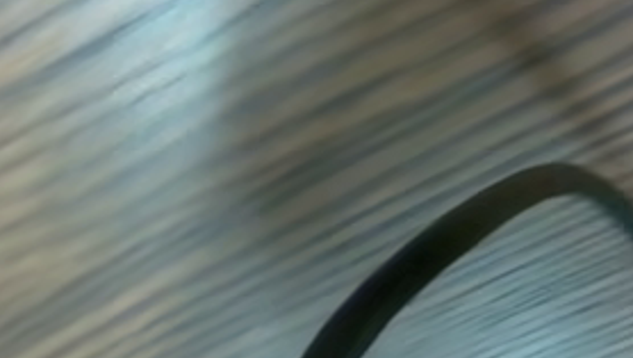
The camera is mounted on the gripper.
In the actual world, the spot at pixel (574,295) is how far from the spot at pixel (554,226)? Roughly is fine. Around 2 cm.
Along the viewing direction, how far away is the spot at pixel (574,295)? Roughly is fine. Estimated at 17 cm.
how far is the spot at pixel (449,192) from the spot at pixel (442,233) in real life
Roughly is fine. About 1 cm, straight-line.
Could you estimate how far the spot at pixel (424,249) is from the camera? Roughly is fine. 16 cm or so.
